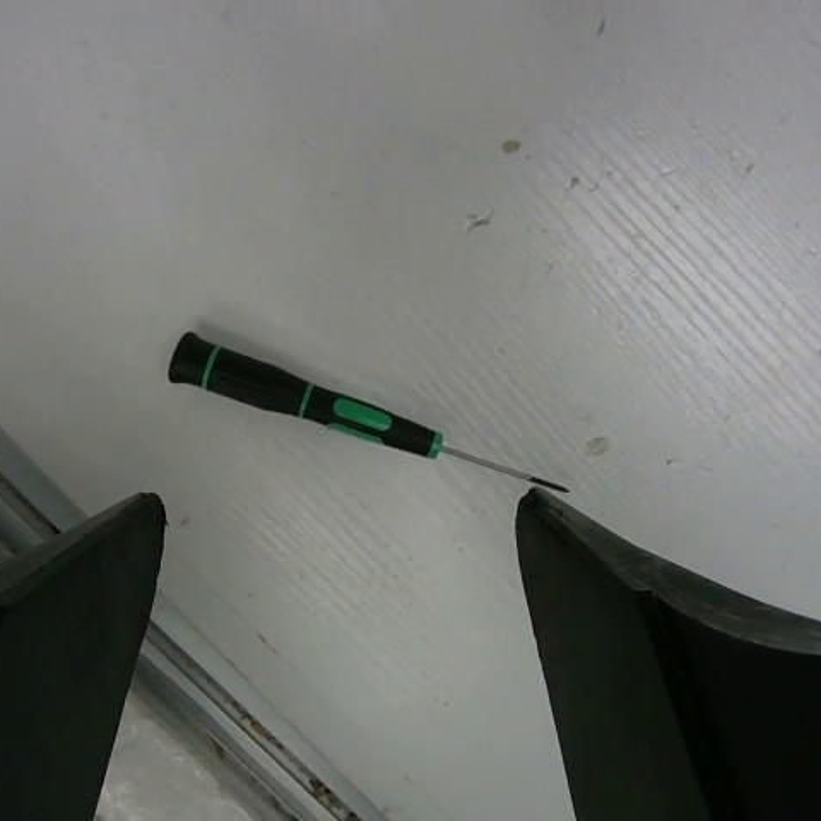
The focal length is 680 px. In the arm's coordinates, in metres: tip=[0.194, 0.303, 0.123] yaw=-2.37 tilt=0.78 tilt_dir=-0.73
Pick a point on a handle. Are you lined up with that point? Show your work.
Handle: pixel (207, 366)
Going straight down, the gripper lands at: (365, 445)
Offset right in the picture: about -0.053 m
Offset up in the picture: about 0.028 m
Picture right, in the arm's axes = (cos(yaw), sin(yaw)) = (cos(-2.37), sin(-2.37)) = (-0.717, -0.697)
Picture up, in the arm's axes = (-sin(yaw), cos(yaw)) = (0.697, -0.717)
Move = offset right * picture right + offset up * picture up = -0.053 * (-0.717, -0.697) + 0.028 * (0.697, -0.717) = (0.058, 0.017) m
New position = tip + move = (0.194, 0.303) + (0.058, 0.017) = (0.252, 0.320) m
Distance to move = sqrt(0.058^2 + 0.017^2) = 0.060 m
Lined up (within 0.02 m)? 0.060 >= 0.02, so no
